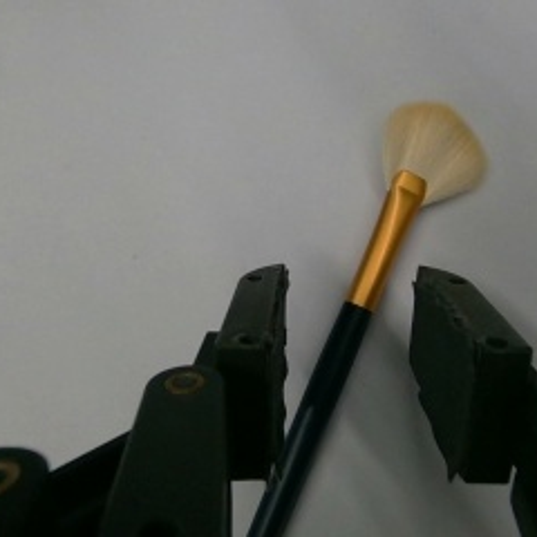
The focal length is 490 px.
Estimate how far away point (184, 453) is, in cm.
5.5
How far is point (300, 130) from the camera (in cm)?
13.1
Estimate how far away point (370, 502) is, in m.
0.110
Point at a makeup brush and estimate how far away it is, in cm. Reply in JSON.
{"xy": [435, 159], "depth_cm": 11.8}
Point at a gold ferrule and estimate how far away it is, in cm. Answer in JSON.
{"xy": [408, 186], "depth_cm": 11.8}
